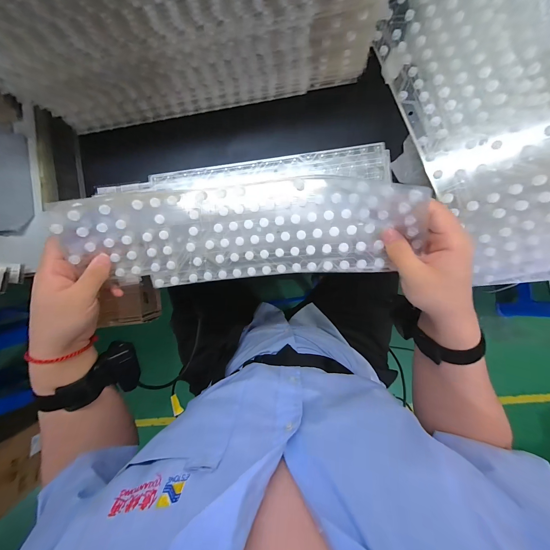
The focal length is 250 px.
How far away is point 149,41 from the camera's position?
0.239m

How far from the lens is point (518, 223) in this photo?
27.6 cm

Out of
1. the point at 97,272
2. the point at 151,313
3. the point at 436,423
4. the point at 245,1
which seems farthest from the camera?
the point at 151,313

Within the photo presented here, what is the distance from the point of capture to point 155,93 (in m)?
0.315

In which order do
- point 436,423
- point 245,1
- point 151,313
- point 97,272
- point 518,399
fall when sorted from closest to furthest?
point 245,1 < point 97,272 < point 436,423 < point 151,313 < point 518,399

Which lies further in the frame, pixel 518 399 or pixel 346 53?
pixel 518 399

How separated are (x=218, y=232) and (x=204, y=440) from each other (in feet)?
0.724

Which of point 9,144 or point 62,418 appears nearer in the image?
point 62,418

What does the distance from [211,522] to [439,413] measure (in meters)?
0.305

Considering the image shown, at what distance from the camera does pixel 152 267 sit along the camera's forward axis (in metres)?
0.307

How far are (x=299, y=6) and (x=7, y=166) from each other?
0.430 m

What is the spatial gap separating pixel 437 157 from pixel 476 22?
0.148 m

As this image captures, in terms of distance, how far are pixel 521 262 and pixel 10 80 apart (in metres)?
0.590

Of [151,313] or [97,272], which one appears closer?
[97,272]

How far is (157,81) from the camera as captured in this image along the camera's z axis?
0.969 ft

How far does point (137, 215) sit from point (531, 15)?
0.486 m

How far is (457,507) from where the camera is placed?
6.99 inches

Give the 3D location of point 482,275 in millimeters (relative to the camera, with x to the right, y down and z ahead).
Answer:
(267, 0, 317)

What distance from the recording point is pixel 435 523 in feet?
0.547

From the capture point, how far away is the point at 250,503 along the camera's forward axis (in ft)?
0.532

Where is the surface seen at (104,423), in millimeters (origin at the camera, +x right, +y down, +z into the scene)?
(-232, 202, 335)

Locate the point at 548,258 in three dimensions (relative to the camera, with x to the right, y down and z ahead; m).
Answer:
(0.307, -0.019, 0.277)

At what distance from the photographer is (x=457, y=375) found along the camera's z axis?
0.289 m
